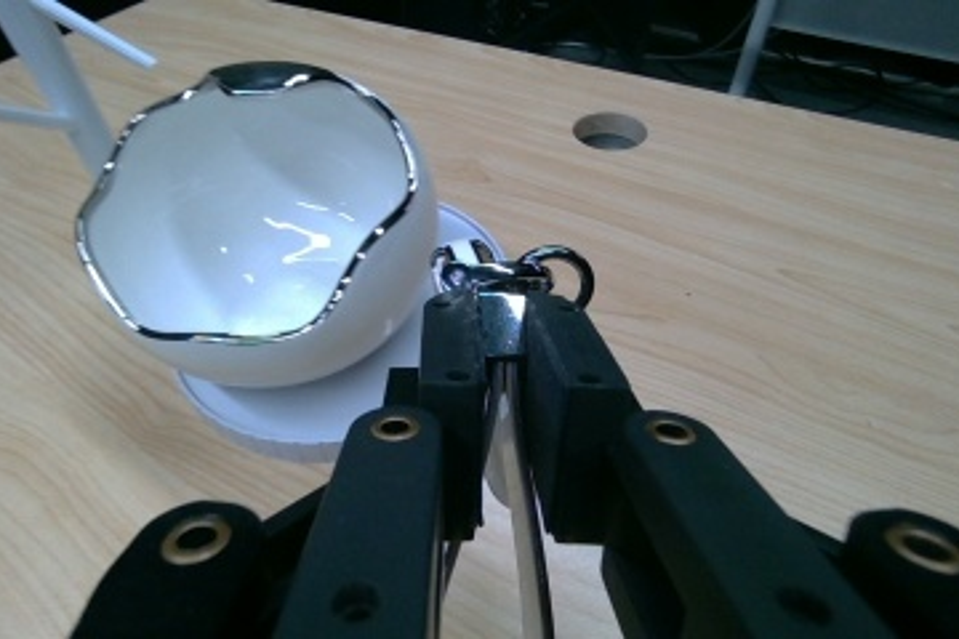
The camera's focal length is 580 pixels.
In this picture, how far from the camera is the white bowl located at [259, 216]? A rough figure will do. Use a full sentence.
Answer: The camera is separated from the white bowl located at [259, 216] by 278 millimeters.
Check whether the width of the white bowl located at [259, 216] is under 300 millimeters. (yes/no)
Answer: yes
